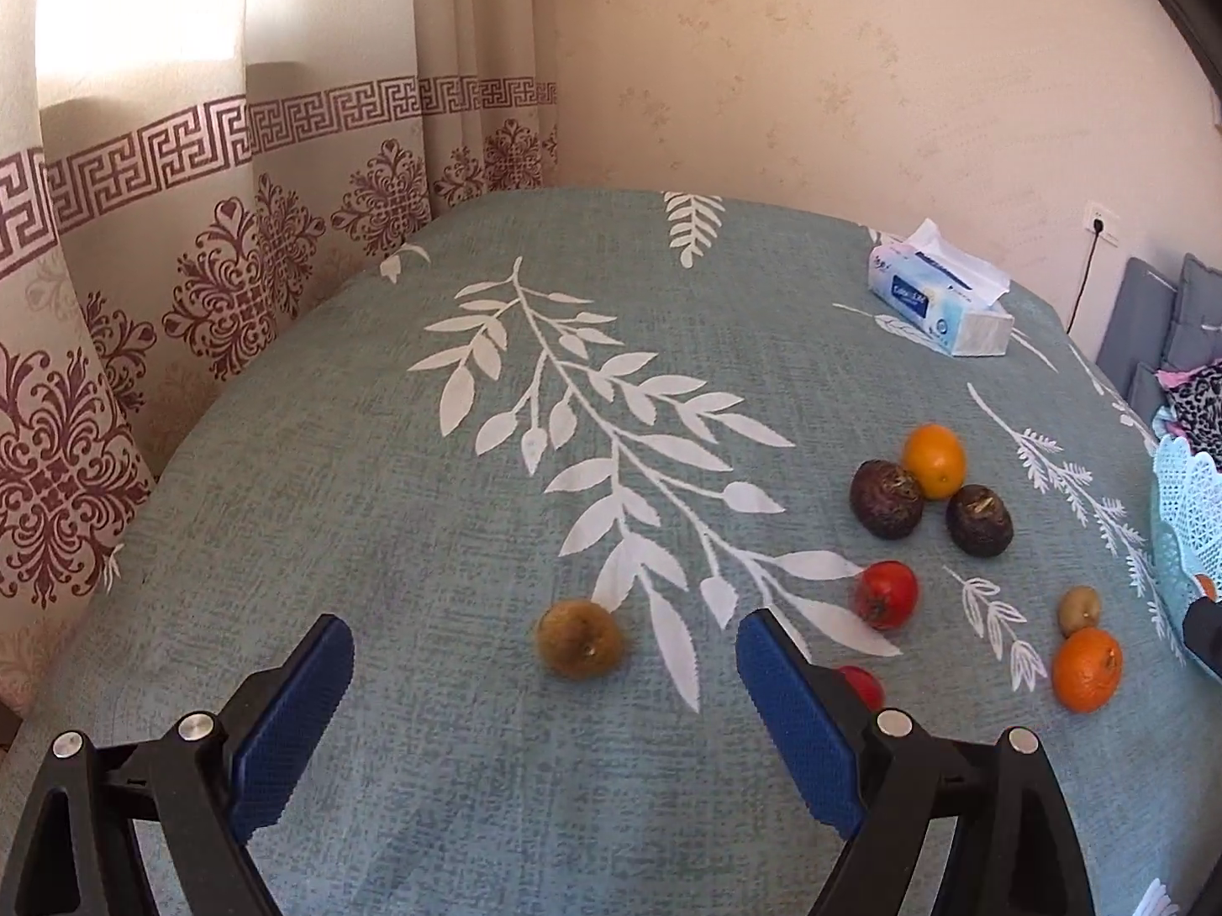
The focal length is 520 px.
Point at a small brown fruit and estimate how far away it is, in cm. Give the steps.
Pixel: (580, 640)
Endpoints: (535, 646), (623, 632)
Apparent size = √((623 − 535)² + (646 − 632)²) = 89 px
Real size ≈ 2.8 cm
Depth = focal length × real size / apparent size = 520 × 2.8 / 89 = 16.4 cm
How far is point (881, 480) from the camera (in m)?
0.196
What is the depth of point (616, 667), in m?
0.163
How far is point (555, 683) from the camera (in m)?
0.159
